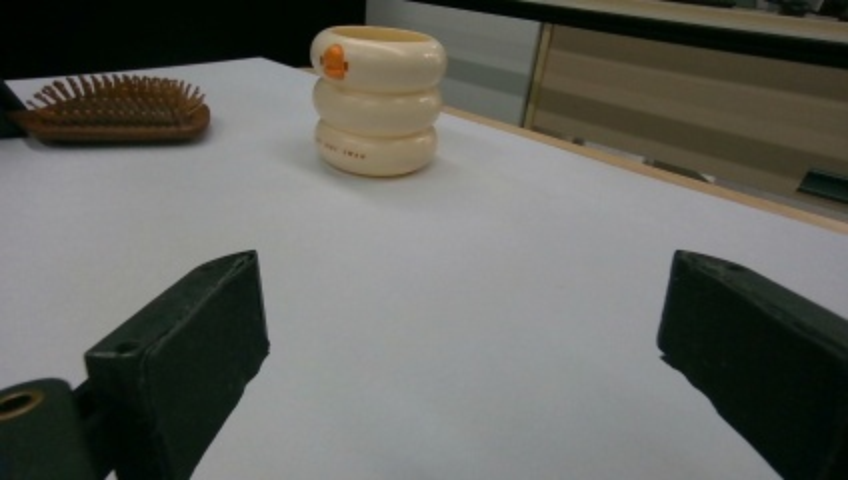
Operator: the cup, width
Give it in mm.
Robot: Maybe 97 mm.
Operator: The hairbrush — depth in mm?
Robot: It's roughly 355 mm from the lens.
Operator: Estimate depth: the cup. Give it in mm.
Robot: I'd estimate 311 mm.
